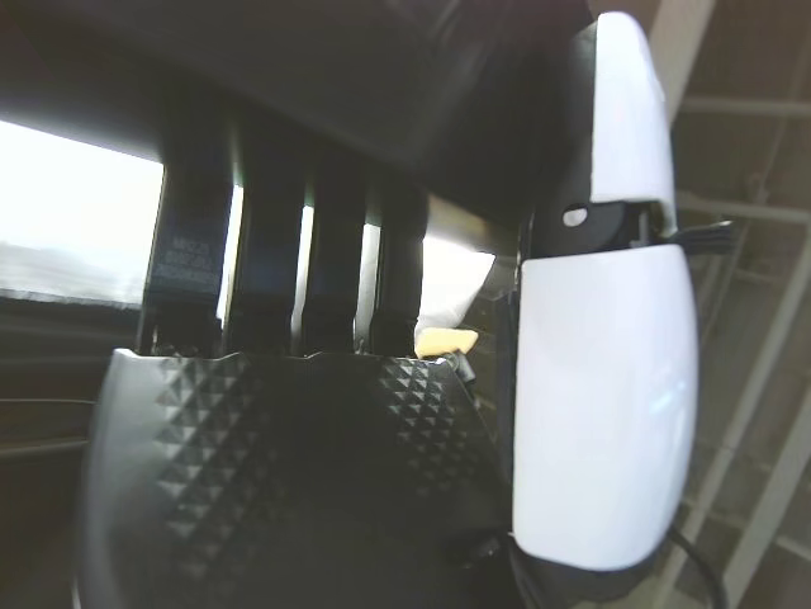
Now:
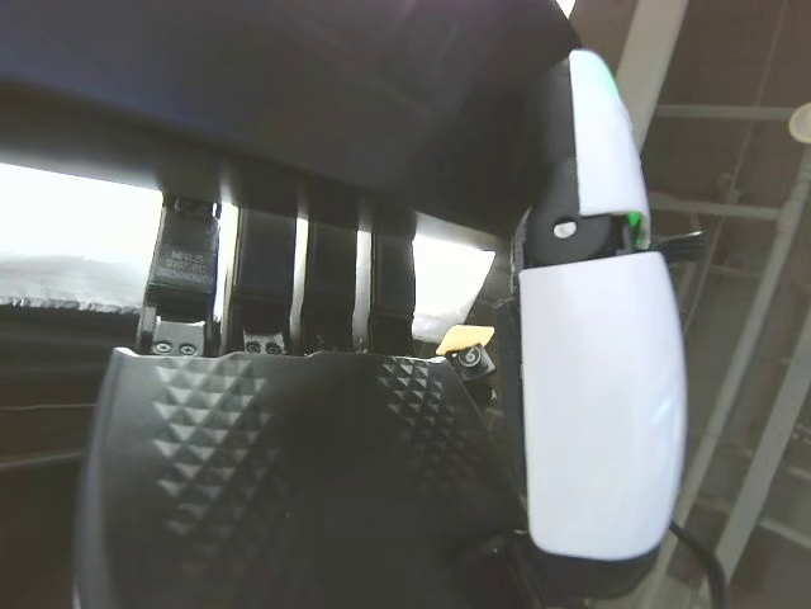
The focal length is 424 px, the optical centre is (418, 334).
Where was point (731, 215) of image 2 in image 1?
[759, 216]
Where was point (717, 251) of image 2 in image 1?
[743, 256]
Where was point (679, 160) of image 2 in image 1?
[706, 158]
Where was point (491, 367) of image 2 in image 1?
[470, 375]
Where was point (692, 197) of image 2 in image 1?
[718, 197]
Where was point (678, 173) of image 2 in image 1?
[704, 171]
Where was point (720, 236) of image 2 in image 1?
[746, 239]
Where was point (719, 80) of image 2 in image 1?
[751, 74]
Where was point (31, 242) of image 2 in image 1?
out of view
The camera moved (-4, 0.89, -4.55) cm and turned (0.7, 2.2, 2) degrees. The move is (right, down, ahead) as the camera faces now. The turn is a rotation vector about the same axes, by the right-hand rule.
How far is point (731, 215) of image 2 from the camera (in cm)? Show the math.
Match in image 1: (759, 216)
Lens distortion: too large to triangulate
Depth by eye ≈ 192.0 cm
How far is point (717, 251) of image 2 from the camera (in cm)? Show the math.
Match in image 1: (743, 256)
Lens distortion: small
With the camera's turn undone = (743, 256) rotated by (-0.7, -2.2, -2) degrees = (714, 253)
Disparity in x = 714 - 717 = -3 px, too small to triangulate
Depth by eye ≈ 199.7 cm
